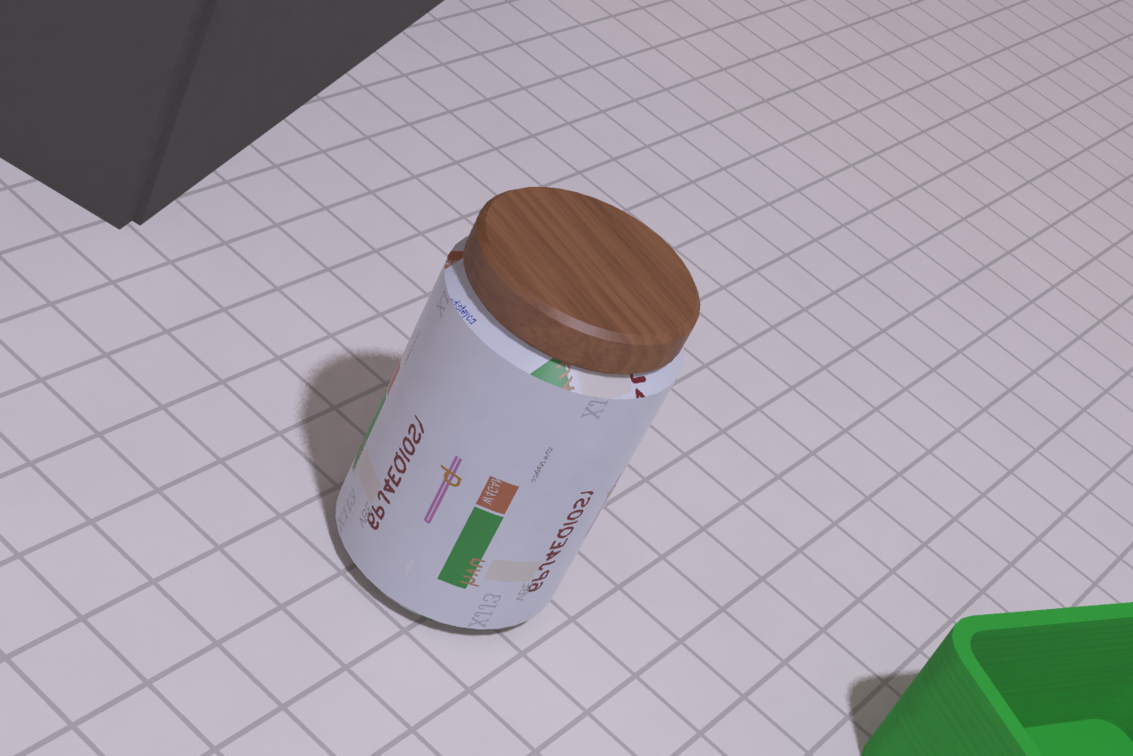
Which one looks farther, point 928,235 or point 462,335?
point 928,235

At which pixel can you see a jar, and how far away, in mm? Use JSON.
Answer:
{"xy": [516, 407], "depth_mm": 565}

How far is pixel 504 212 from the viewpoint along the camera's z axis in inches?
22.77

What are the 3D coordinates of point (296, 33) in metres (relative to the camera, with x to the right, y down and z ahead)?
(-0.103, -0.131, 0.760)

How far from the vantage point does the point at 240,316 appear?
70.0 cm

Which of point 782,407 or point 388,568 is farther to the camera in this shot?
point 782,407

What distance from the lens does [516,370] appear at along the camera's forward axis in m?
0.559

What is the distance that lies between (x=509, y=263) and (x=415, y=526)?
0.298 feet

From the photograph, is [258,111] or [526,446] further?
[258,111]

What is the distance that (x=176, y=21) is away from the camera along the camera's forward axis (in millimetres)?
662

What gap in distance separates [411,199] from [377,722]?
0.915 feet

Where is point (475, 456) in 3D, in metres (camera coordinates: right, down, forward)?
(-0.026, 0.023, 0.578)

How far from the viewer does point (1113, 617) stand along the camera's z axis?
664 mm

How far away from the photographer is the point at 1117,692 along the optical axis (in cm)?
70.7

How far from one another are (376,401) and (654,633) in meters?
0.127

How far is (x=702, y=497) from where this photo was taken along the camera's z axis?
2.388 feet

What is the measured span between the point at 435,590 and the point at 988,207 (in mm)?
498

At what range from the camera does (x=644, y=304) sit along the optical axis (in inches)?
22.50
